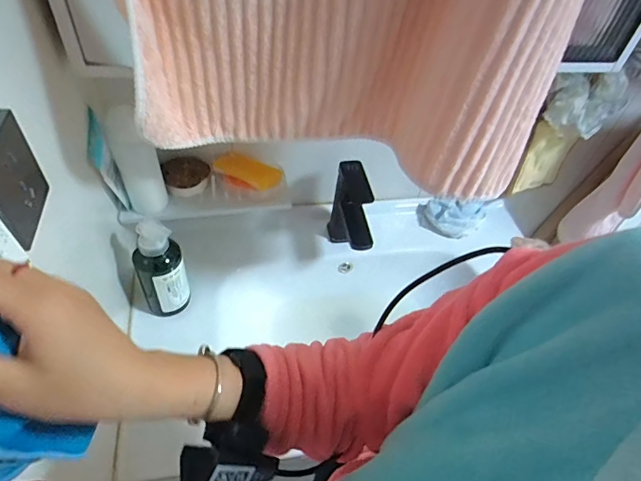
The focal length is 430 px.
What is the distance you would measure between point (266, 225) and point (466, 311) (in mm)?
654

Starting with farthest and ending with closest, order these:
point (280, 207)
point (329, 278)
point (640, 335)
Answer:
point (329, 278) → point (280, 207) → point (640, 335)

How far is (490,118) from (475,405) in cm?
29.9

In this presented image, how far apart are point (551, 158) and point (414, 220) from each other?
1.017ft

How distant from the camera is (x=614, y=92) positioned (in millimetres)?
833

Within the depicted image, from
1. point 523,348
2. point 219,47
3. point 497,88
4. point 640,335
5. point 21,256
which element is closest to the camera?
point 640,335

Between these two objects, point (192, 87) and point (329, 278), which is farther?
point (329, 278)

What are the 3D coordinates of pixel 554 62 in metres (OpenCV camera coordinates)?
(0.232, -0.177, 0.431)

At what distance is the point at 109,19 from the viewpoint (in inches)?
18.38

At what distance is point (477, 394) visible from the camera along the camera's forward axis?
234 millimetres

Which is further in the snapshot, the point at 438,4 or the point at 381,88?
the point at 381,88

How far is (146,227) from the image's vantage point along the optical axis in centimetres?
61.4

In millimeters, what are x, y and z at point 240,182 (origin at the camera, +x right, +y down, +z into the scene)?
(-137, -100, 744)

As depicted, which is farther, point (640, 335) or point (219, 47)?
point (219, 47)

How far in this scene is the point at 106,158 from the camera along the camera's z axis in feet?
2.030

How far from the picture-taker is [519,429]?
207mm

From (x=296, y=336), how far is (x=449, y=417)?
706mm

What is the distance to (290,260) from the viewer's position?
2.874 feet

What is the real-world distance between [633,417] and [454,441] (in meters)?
0.085

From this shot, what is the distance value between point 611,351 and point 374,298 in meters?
0.759

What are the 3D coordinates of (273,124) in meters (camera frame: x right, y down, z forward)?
(-0.057, -0.140, 0.525)

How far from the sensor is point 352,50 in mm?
448

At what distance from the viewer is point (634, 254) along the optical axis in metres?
0.214
